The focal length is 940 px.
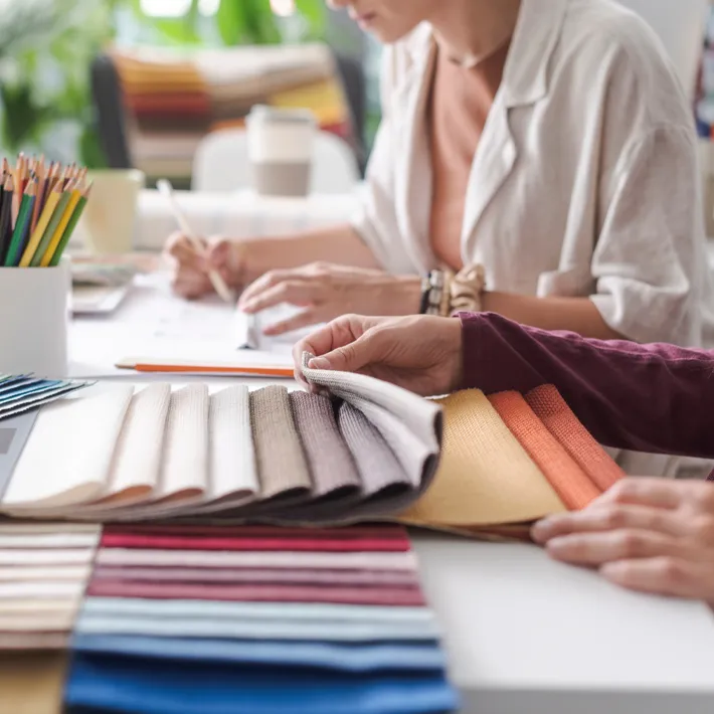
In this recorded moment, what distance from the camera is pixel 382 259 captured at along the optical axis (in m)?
1.46

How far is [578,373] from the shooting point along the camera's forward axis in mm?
698

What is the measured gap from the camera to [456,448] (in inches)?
23.0

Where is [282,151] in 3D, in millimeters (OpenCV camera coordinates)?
(-141, -388, 1779)

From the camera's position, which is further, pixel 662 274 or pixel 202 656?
pixel 662 274

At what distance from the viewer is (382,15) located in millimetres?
1206

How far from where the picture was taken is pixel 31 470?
0.51m

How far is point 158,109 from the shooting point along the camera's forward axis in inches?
124

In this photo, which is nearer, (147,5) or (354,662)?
(354,662)

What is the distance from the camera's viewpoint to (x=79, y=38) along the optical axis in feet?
11.4

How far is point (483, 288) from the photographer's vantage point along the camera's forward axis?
3.40 ft

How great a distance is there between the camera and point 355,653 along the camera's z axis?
36cm

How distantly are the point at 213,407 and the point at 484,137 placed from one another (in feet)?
2.25

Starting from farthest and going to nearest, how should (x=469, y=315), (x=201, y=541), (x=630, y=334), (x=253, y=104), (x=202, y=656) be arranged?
1. (x=253, y=104)
2. (x=630, y=334)
3. (x=469, y=315)
4. (x=201, y=541)
5. (x=202, y=656)

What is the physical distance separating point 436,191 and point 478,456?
848mm

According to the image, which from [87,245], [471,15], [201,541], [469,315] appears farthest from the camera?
[87,245]

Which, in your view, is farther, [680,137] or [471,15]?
[471,15]

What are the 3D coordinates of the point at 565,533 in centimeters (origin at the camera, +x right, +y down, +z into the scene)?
(11, 9, 48)

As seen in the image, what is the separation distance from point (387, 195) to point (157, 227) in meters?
0.45

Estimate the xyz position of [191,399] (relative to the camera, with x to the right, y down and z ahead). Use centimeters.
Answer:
(-11, 3, 63)

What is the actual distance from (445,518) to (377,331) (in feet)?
0.75

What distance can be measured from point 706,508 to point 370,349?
28 cm

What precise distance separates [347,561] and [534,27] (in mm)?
898
